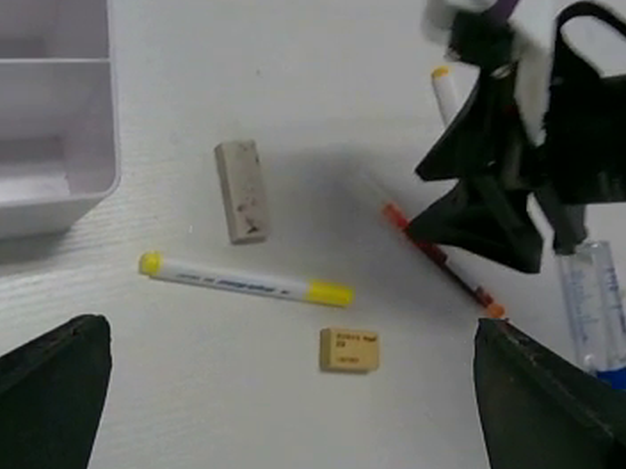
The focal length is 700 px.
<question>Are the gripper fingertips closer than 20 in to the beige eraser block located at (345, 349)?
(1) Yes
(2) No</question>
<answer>(1)</answer>
